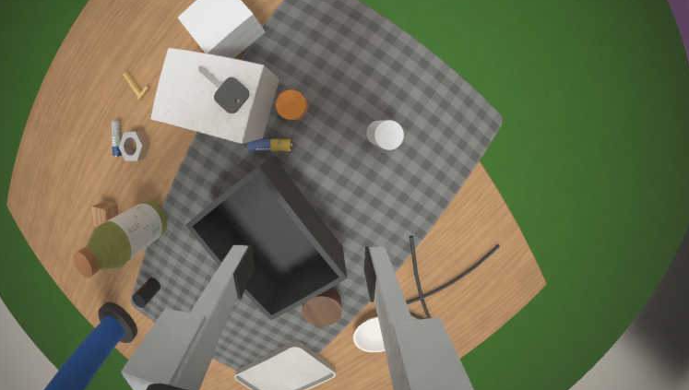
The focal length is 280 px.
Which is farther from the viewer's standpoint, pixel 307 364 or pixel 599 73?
pixel 599 73

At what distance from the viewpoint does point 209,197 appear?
1.062 feet

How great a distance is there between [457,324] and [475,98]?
14.02 inches

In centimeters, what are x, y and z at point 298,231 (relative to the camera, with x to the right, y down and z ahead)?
(-5.7, 4.6, 34.0)

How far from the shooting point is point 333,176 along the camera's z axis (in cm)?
32.8

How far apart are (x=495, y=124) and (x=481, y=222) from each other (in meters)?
0.137

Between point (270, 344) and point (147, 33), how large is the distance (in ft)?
1.649

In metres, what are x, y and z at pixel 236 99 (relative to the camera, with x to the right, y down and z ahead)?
(-0.092, -0.082, 0.215)

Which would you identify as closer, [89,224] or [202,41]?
[202,41]

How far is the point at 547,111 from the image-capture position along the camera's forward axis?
1.249 m

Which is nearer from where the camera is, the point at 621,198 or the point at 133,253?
the point at 133,253

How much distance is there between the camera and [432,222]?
353 mm

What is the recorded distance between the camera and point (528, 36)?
1.132 m

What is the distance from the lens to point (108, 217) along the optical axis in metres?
0.295

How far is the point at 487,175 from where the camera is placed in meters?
0.344

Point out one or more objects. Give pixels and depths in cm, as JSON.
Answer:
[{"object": "key", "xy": [228, 91], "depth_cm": 21.1}, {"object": "battery", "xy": [270, 145], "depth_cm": 29.9}, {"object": "bottle", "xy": [121, 239], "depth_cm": 22.8}, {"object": "box", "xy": [198, 103], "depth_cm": 21.5}, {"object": "cylinder", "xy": [386, 134], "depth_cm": 26.5}, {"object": "bin", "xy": [273, 239], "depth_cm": 34.0}]

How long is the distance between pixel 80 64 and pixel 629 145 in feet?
9.690

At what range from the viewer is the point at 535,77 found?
1196mm
